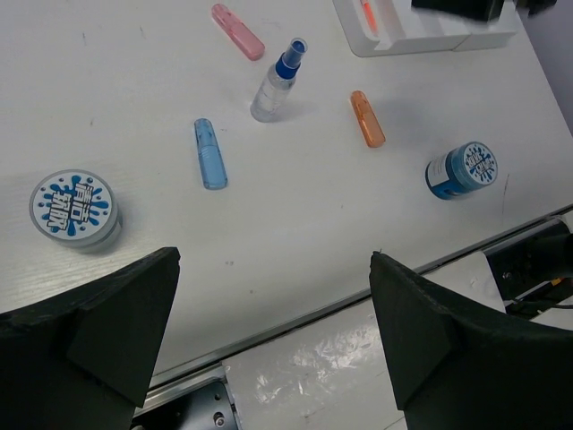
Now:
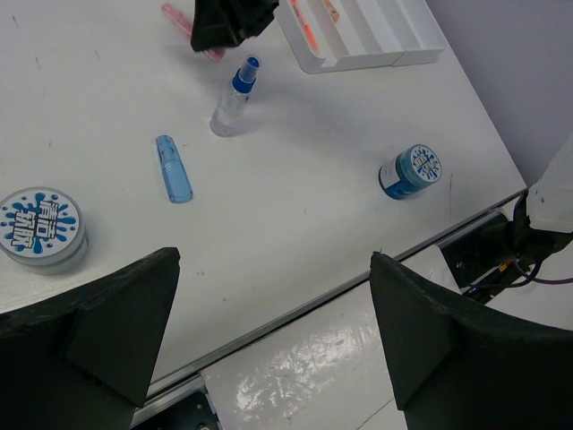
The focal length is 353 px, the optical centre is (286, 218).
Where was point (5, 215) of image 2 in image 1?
[43, 196]
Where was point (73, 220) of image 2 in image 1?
[106, 205]
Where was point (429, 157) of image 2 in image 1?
[485, 156]
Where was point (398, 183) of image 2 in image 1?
[447, 182]
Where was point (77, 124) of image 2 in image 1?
[118, 104]
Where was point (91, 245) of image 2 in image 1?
[125, 227]
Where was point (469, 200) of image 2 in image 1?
[525, 204]
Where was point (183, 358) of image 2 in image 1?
[205, 346]
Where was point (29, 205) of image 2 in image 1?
[66, 187]
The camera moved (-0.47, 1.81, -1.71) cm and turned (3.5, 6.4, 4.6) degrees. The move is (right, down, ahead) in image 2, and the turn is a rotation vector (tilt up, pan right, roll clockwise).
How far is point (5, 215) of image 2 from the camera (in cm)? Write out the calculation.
Same point in image 1: (43, 196)
Lens distortion: small
Corrected for the turn = (43, 196) rotated by (-3.5, -6.4, -4.6) degrees = (-20, 240)
Shift in x = -20 - 5 = -25 px
Pixels from centre = -20 - 286 = -306 px
Depth = (focal length × move right - pixels from centre × move ahead) / shift = (353 × (-0.47) - (-306) × (-1.71)) / (-25) = (-165.91 - 523.26) / (-25) = -689.17 / (-25) = 27.6 cm
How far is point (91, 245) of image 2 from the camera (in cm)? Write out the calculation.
Same point in image 1: (125, 227)
Lens distortion: small
Corrected for the turn = (125, 227) rotated by (-3.5, -6.4, -4.6) degrees = (76, 265)
Shift in y = 265 - 245 = 20 px
Pixels from centre = 265 - 218 = 47 px
Depth = (focal length × move down - pixels from centre × move ahead) / shift = (353 × 1.81 - 47 × (-1.71)) / 20 = (638.93 - (-80.37)) / 20 = 719.3 / 20 = 36.0 cm
